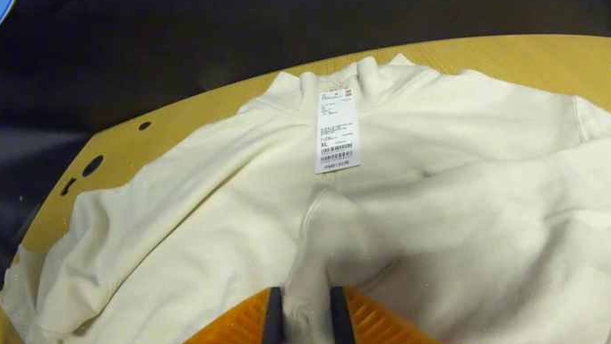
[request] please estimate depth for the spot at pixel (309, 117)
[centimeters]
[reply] 28.7
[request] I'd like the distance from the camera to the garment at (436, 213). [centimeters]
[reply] 16.0
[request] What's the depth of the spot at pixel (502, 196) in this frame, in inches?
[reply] 5.9
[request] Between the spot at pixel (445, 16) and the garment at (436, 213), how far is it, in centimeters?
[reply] 31.0
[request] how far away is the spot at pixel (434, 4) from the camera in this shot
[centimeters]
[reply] 28.0
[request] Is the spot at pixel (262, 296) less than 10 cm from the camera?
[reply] no
